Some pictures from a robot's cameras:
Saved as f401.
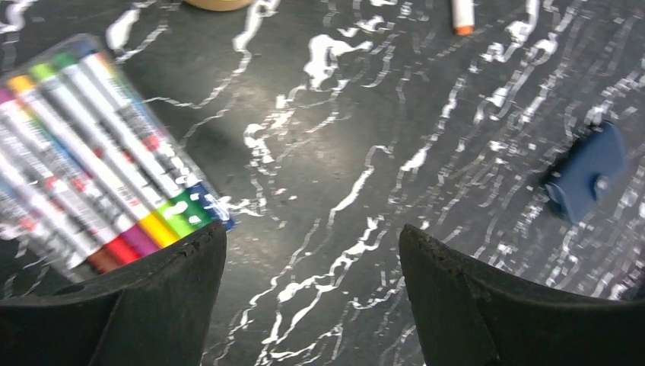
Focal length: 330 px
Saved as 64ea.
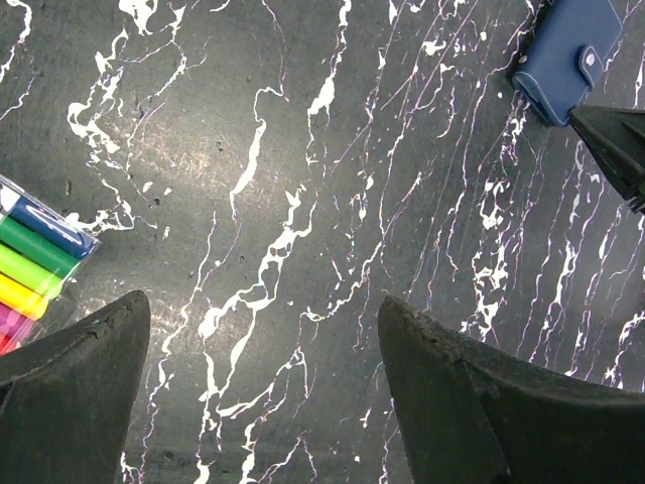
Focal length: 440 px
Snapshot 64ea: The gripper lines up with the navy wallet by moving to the right.
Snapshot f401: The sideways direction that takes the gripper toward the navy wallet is right.
